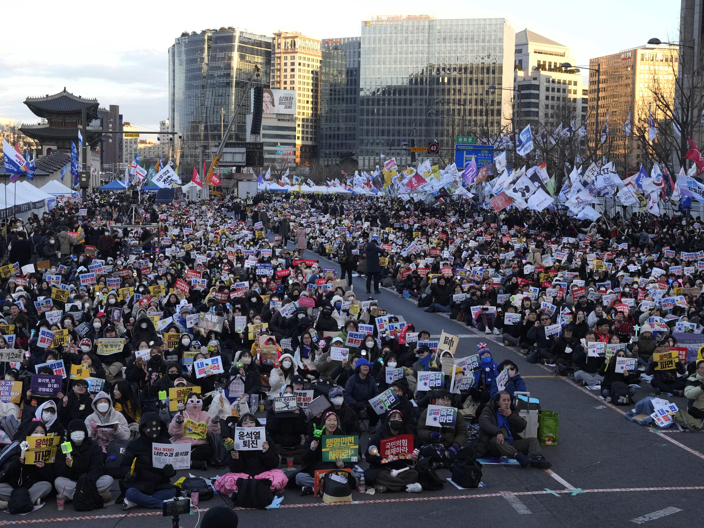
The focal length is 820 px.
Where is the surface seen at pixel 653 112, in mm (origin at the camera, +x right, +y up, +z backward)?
(20753, 10440, -56022)

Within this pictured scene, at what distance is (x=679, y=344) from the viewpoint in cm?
1561

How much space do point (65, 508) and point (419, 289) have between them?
17.8m

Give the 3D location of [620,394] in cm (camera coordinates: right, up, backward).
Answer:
(451, -219, -1369)

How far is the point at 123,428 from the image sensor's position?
10899 millimetres

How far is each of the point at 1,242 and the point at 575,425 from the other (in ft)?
67.3

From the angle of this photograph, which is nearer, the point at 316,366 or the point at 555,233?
the point at 316,366

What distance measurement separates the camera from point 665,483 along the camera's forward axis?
32.8 ft

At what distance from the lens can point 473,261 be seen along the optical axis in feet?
86.6

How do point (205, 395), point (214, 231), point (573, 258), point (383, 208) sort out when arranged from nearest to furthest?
point (205, 395) → point (573, 258) → point (214, 231) → point (383, 208)

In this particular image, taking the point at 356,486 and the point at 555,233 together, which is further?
the point at 555,233

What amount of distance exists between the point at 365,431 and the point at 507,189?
24904 millimetres

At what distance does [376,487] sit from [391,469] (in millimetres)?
288

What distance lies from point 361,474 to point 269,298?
31.8 ft

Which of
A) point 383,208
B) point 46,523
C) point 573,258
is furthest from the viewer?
point 383,208

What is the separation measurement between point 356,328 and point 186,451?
20.6 feet

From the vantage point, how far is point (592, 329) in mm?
16875

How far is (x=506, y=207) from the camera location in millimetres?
44958

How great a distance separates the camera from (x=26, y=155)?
4935cm

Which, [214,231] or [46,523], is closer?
[46,523]

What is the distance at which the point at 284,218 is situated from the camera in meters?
44.3

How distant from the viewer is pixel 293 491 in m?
9.78

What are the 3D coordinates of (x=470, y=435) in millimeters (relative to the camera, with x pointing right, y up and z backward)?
(1646, -2393, -11371)
